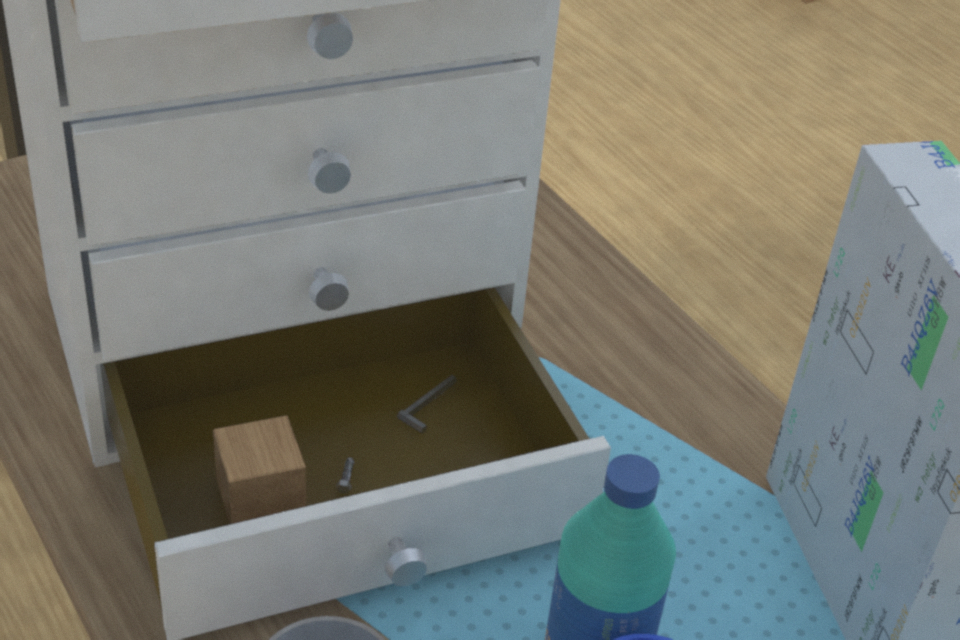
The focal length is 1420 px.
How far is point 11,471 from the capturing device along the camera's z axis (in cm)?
104.7

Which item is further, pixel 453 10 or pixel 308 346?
pixel 308 346

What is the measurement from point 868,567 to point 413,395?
36.8 centimetres

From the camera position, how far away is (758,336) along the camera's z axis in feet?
7.19

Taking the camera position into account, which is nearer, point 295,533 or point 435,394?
point 295,533

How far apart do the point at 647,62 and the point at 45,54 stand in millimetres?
2113

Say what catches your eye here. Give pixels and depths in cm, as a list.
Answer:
- bolt (346,476): 102.4 cm
- block (259,469): 96.2 cm

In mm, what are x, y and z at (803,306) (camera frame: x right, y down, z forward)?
(514, -21, 2258)

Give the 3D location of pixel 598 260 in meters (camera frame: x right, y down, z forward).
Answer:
(0.107, -0.054, 1.280)

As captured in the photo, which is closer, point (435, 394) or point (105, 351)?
point (105, 351)

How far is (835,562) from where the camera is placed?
97.4 centimetres

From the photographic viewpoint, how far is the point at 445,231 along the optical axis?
1010 millimetres

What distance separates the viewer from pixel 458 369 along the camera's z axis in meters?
1.13

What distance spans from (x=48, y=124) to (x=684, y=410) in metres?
0.54

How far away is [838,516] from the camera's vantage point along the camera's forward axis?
0.96 metres

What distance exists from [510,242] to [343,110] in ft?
0.61

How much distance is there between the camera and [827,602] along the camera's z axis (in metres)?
0.99

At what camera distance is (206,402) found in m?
1.08
